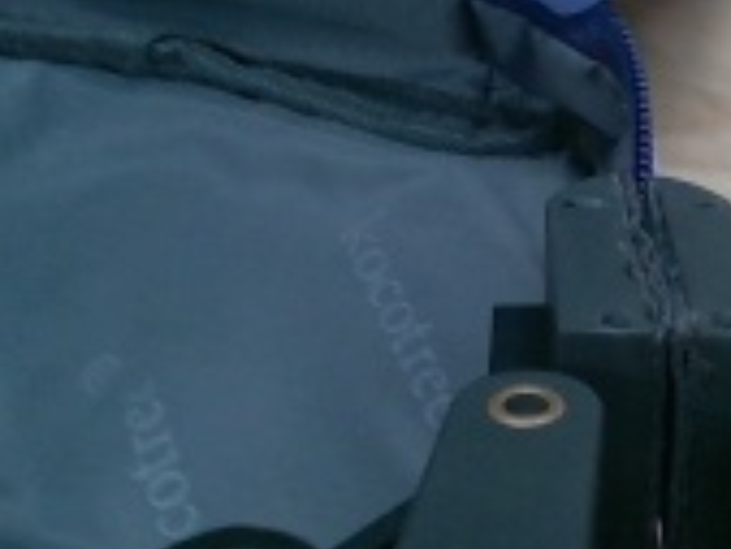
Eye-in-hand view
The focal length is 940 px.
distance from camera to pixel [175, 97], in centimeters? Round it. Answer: 18 centimeters
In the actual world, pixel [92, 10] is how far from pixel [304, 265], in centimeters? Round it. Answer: 7 centimeters
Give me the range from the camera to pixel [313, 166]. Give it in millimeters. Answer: 169 millimeters
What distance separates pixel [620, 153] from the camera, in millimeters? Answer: 142 millimeters
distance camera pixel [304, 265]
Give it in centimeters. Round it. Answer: 16 centimeters
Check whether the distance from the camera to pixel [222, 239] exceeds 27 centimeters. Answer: nope
